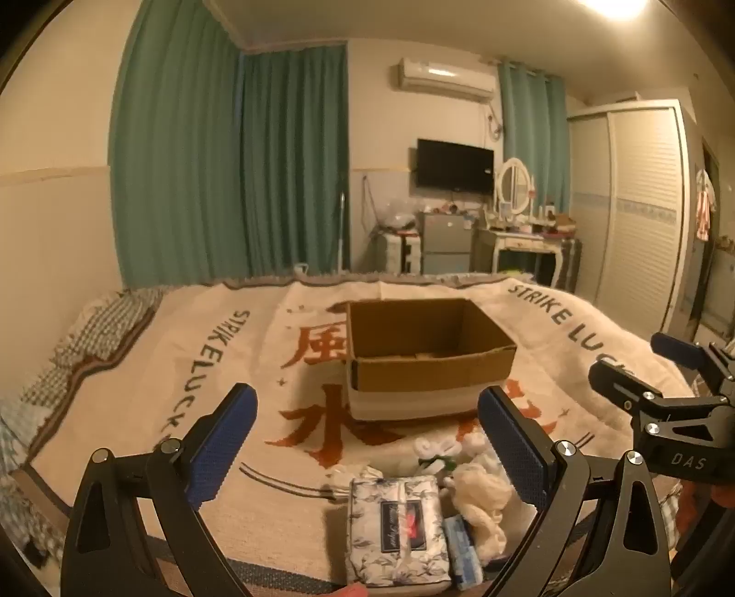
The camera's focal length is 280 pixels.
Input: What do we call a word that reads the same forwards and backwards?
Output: A word that reads the same in both directions is called a palindrome.
Input: Of pixel (304,200) and the blue-and-white floral tissue pack near (398,528), which lies nearer to the camera?
Output: the blue-and-white floral tissue pack near (398,528)
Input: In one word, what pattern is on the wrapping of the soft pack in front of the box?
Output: Floral
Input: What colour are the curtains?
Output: Teal green
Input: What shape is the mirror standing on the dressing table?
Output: Oval
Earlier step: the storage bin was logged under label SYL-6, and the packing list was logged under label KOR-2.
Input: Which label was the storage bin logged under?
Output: The storage bin was logged under label SYL-6.
